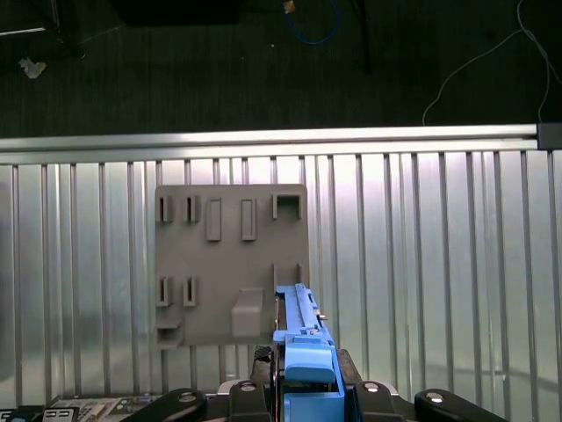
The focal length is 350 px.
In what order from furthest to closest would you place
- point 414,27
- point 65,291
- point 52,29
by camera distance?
point 414,27 → point 52,29 → point 65,291

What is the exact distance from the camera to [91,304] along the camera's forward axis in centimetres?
47.3

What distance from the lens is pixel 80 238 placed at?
1.555 ft

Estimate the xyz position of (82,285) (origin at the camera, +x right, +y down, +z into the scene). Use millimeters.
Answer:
(-272, 96, 473)

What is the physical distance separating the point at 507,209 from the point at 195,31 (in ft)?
4.03

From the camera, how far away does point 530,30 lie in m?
1.36

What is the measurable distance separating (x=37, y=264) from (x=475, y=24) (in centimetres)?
163.2

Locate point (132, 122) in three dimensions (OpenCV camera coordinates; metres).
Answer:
(-0.552, -0.343, 1.278)

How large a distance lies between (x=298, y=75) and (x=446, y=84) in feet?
1.90

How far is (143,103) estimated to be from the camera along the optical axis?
127.9cm

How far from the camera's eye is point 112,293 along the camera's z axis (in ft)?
1.55

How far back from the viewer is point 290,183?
482mm

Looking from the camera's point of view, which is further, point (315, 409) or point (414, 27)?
point (414, 27)

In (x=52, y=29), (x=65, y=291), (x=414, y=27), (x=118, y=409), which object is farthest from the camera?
(x=414, y=27)

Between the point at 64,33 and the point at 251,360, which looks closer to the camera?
the point at 251,360

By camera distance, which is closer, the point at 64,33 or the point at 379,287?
the point at 379,287

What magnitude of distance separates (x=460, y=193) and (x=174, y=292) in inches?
16.58

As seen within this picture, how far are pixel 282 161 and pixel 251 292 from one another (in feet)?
0.60

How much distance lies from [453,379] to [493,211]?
0.805ft

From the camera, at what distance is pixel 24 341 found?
0.47m

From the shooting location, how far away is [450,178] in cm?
49.0

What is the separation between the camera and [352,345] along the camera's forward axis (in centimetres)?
48.3

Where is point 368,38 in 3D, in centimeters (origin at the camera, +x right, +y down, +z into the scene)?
(33.5, -68.0, 132.4)
